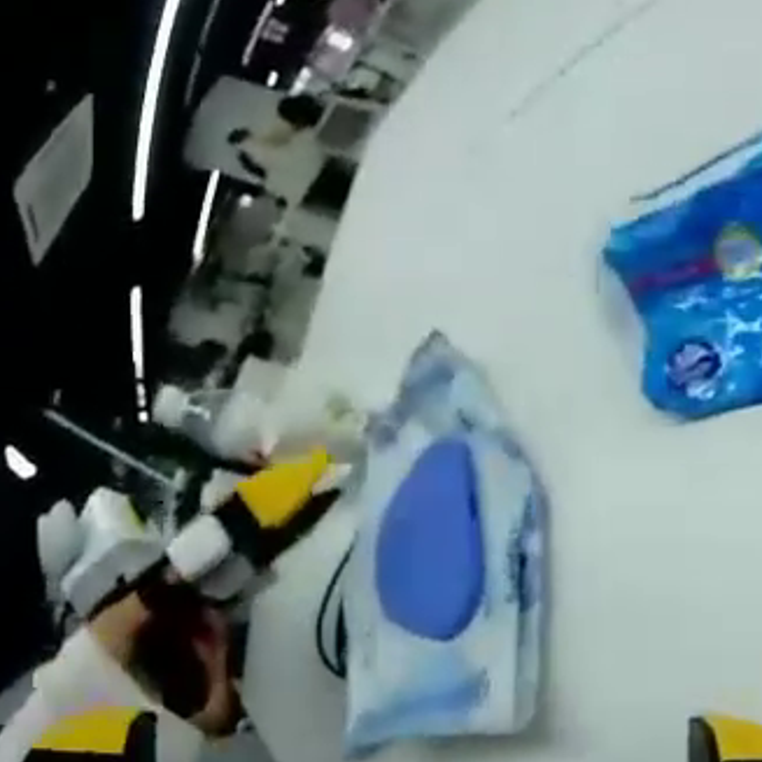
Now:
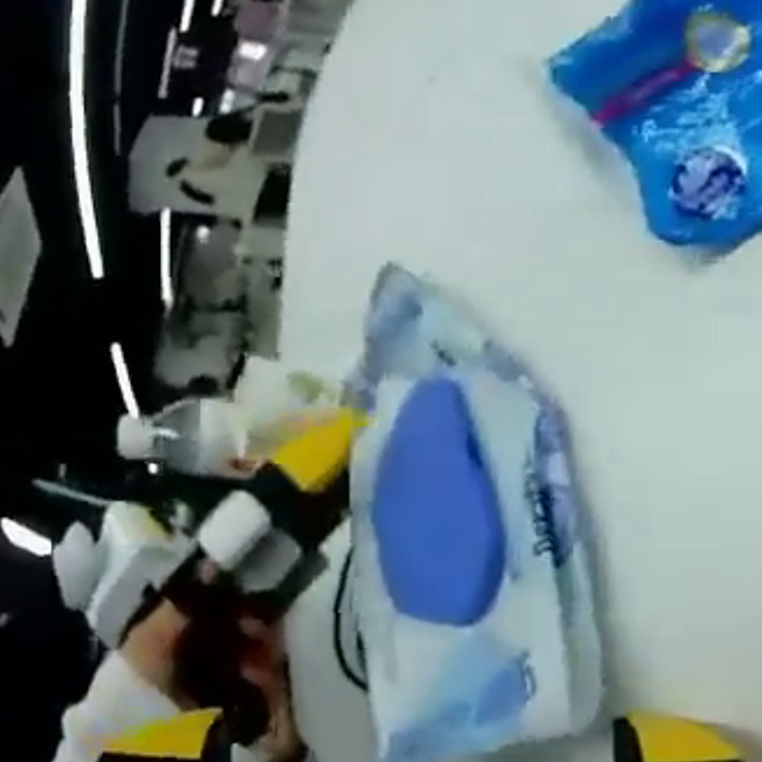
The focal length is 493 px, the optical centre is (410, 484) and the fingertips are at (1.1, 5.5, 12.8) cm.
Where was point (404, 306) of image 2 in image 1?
[439, 369]
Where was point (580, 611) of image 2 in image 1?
[529, 648]
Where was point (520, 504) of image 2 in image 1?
[502, 559]
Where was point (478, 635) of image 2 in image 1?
[448, 649]
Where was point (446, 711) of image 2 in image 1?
[410, 702]
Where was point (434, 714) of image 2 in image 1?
[400, 702]
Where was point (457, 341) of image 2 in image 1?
[479, 415]
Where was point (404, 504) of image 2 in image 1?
[407, 531]
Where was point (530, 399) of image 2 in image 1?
[525, 480]
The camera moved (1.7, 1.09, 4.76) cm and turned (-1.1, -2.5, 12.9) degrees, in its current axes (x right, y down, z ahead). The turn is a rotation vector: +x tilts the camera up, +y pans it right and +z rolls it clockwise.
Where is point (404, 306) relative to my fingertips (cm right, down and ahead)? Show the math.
Same point in image 1: (439, 369)
Lens distortion: too large to triangulate
Depth ≈ 22.4 cm
Right of the camera ≈ -0.3 cm
Down from the camera ≈ -8.5 cm
From the fingertips = (right, down, depth) - fingertips = (-0.3, -8.5, 22.4) - (1.1, 5.5, 12.8) = (-1.4, -14.0, 9.6) cm
Between the fingers? no
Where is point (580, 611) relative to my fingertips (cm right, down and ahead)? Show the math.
Same point in image 1: (529, 648)
Lens distortion: small
With the camera's turn undone = (529, 648) rotated by (1.1, 2.5, -12.9) degrees = (584, 606)
Disparity in y = 606 - 611 = -5 px, too small to triangulate
Depth ≈ 12.1 cm
Right of the camera ≈ 4.4 cm
Down from the camera ≈ 3.3 cm
From the fingertips = (right, down, depth) - fingertips = (4.4, 3.3, 12.1) - (1.1, 5.5, 12.8) = (3.3, -2.2, -0.7) cm
Between the fingers? no
